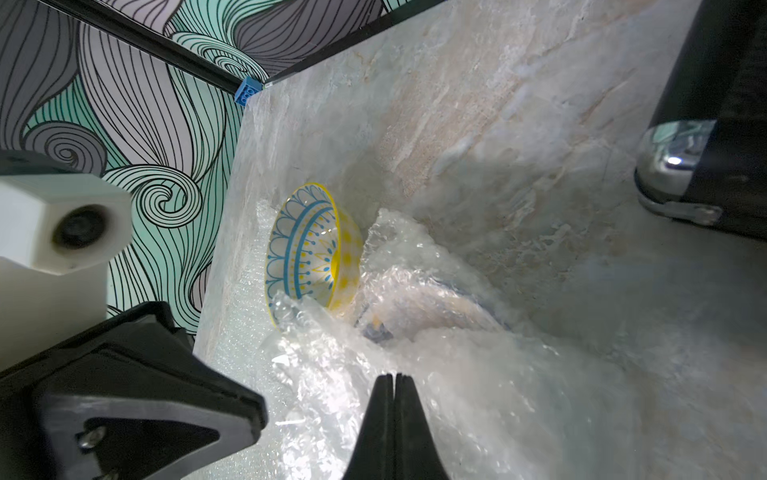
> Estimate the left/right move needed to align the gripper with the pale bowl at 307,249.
left 8.5 centimetres
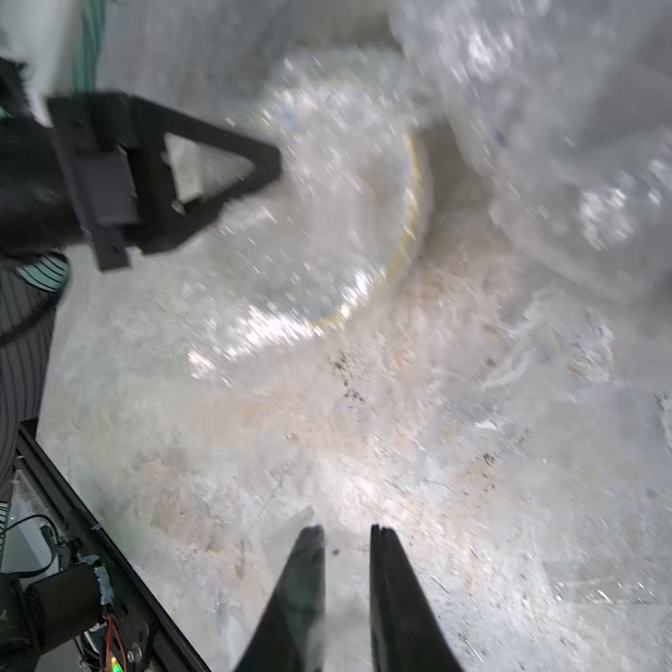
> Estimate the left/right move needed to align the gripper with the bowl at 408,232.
right 3.2 centimetres
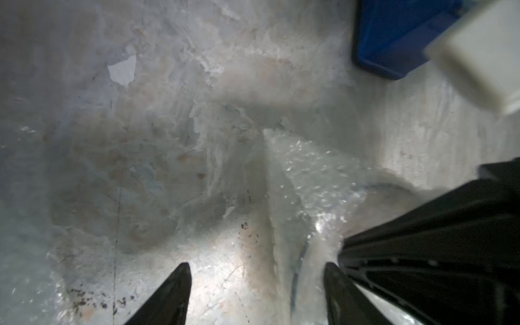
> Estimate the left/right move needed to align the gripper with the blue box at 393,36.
right 10.8 centimetres
